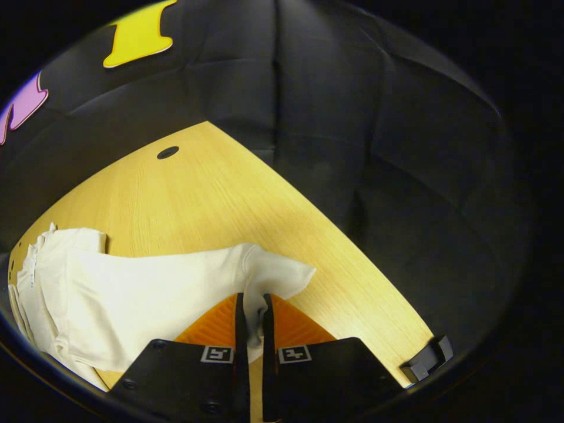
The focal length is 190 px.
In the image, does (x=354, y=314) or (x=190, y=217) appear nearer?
(x=354, y=314)

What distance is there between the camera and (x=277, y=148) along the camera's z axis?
0.60 meters

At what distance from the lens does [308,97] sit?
413 millimetres

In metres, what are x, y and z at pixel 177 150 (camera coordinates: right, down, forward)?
(-0.220, -0.153, 0.344)

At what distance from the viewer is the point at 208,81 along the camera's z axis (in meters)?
0.37

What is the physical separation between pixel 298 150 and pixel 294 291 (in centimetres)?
50.1

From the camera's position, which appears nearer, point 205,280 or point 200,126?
point 205,280

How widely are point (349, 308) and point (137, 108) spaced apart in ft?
1.94

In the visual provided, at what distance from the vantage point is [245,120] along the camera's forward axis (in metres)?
0.53

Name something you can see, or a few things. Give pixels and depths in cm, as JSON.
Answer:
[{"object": "yellow wooden desk", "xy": [204, 188], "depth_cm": 24.6}]

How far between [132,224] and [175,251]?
10.0 cm

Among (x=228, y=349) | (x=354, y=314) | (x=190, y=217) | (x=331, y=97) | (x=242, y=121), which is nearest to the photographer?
(x=228, y=349)

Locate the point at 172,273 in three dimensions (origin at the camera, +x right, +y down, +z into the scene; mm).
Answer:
(-104, 69, 151)

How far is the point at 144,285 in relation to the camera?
5.47 inches

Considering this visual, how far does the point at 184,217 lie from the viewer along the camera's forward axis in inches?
8.17

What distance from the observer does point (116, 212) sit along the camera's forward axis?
22.0 cm

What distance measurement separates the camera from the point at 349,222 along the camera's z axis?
1.956ft

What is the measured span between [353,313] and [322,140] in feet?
1.59
